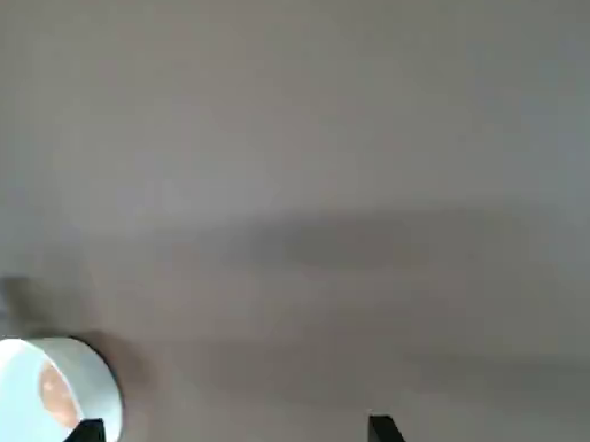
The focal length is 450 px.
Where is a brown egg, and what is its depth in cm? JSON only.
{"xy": [55, 396], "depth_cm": 37.4}
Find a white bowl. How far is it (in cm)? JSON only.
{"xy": [23, 433], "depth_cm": 37.8}
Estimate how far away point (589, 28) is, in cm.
19.2
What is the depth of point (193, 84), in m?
0.29
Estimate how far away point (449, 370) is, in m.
0.23
